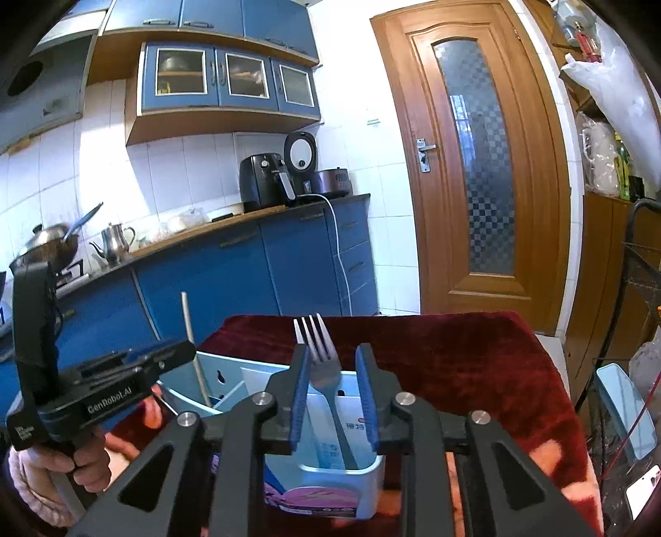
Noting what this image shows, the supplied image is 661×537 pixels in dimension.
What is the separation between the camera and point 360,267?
1417mm

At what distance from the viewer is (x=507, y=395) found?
8.18 inches

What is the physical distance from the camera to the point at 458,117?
907mm

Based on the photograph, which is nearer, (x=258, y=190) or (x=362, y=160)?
(x=258, y=190)

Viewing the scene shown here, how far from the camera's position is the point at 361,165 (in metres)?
1.342

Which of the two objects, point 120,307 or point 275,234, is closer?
point 120,307

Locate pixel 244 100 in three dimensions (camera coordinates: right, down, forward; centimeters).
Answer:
(-40.7, -87.3, 89.4)

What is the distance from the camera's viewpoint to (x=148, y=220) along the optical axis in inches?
35.97

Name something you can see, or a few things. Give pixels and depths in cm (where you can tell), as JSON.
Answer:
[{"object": "metal fork", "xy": [320, 359], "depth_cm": 18.5}, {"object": "light blue divided utensil holder", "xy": [231, 368], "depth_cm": 20.7}, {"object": "wooden chopstick", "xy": [186, 316]}]

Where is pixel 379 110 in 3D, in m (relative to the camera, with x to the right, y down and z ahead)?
(0.262, -0.974, 1.130)

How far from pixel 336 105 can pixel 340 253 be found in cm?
93.1

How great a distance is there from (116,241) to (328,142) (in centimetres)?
128.3

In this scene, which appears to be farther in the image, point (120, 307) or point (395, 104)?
point (395, 104)

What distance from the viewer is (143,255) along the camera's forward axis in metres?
0.525

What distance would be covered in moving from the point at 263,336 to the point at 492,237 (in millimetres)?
1167

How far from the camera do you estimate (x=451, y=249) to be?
1214 mm

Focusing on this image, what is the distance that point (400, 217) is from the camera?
134.1cm

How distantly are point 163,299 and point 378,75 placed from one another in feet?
4.839
